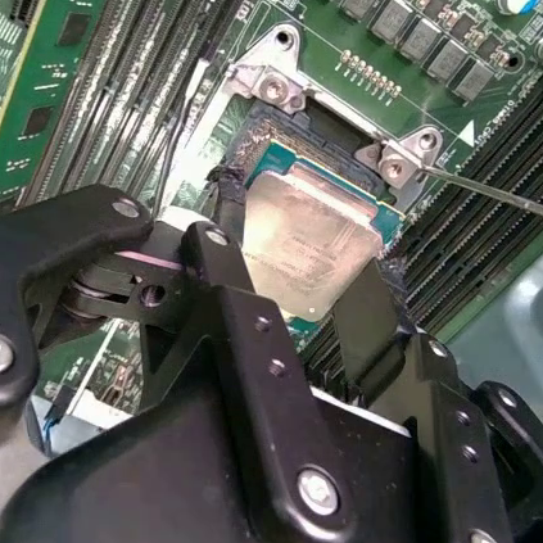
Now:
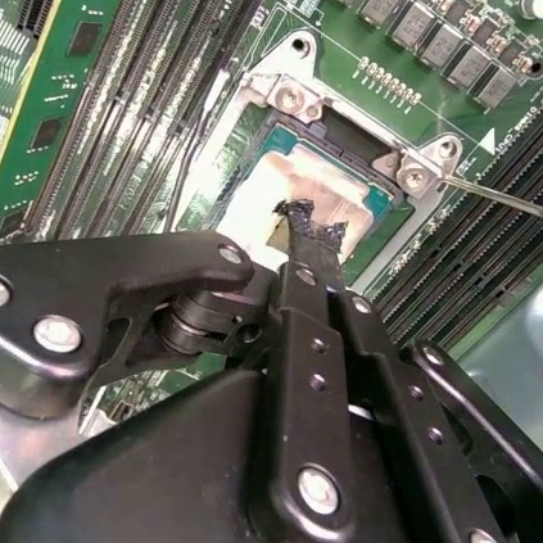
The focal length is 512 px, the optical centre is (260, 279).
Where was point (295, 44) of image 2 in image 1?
[279, 36]
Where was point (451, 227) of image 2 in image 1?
[431, 217]
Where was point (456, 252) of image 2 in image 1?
[437, 242]
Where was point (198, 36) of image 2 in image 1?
[184, 28]
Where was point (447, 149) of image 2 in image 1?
[427, 141]
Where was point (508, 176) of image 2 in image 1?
[487, 167]
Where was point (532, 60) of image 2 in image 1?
[509, 55]
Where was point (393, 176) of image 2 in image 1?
[374, 166]
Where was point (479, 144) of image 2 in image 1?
[458, 136]
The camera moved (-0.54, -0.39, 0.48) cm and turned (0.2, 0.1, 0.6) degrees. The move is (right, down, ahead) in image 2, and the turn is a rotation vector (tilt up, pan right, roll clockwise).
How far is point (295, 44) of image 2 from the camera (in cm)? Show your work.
Same point in image 1: (279, 36)
Lens distortion: small
With the camera's turn undone = (279, 36) rotated by (-0.2, -0.1, -0.6) degrees = (276, 38)
Disparity in x = 276 - 295 = -19 px
Pixels from centre = 276 - 260 = 16 px
Depth = (focal length × move right - pixels from centre × move ahead) / disparity = (512 × (-0.54) - 16 × 0.48) / (-19) = (-276.48 - 7.68) / (-19) = -284.16 / (-19) = 15.0 cm
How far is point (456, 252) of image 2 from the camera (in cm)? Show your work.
Same point in image 1: (437, 242)
Lens distortion: small
With the camera's turn undone = (437, 242) rotated by (-0.2, -0.1, -0.6) degrees = (436, 242)
Disparity in x = 436 - 456 = -20 px
Pixels from centre = 436 - 260 = 176 px
Depth = (focal length × move right - pixels from centre × move ahead) / disparity = (512 × (-0.54) - 176 × 0.48) / (-20) = (-276.48 - 84.48) / (-20) = -360.96 / (-20) = 18.0 cm
